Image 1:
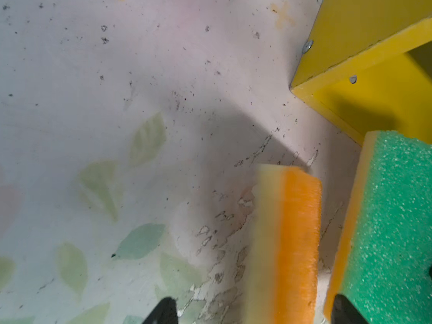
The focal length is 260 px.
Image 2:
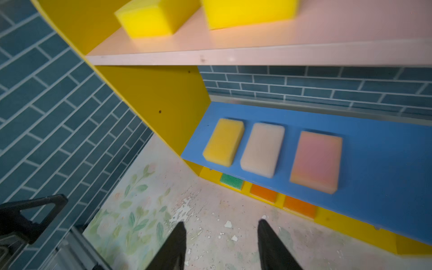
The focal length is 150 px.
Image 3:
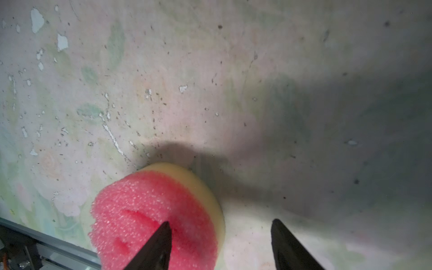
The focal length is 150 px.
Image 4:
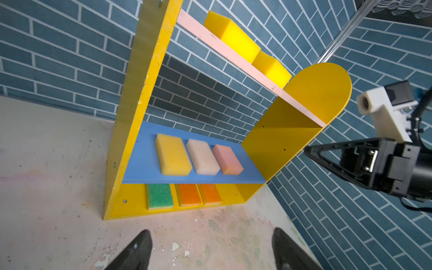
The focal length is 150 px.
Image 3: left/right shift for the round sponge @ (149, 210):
4 cm to the left
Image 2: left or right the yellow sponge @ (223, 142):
right
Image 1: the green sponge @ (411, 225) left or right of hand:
right
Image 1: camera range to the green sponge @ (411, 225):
14 cm
